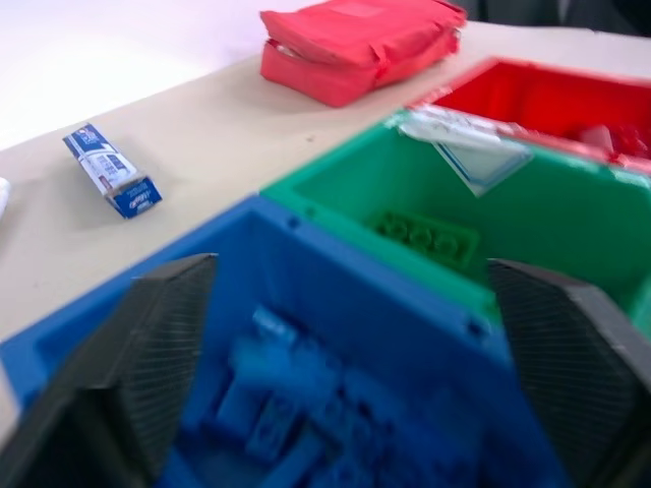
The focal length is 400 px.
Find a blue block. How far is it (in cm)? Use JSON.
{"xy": [279, 416], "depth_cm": 18.6}
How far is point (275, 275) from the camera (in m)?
0.207
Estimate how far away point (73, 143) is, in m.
0.384
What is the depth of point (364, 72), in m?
0.452
